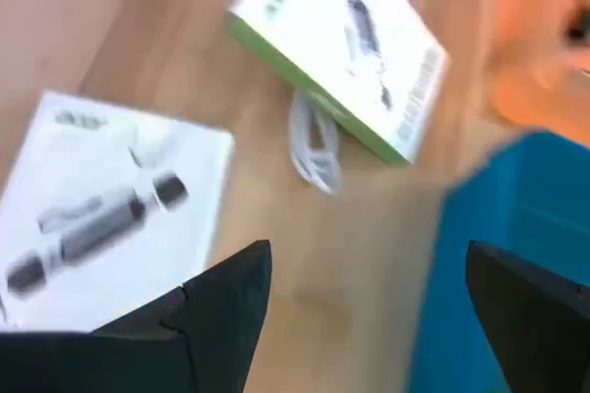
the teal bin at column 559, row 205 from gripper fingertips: 17.6 centimetres.
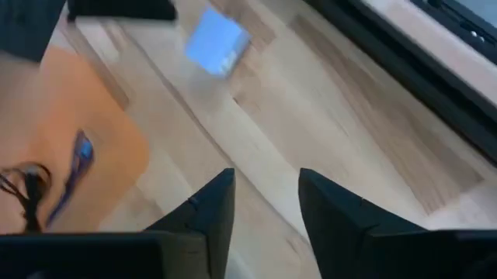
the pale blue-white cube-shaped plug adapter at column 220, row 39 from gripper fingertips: 14.2 centimetres.
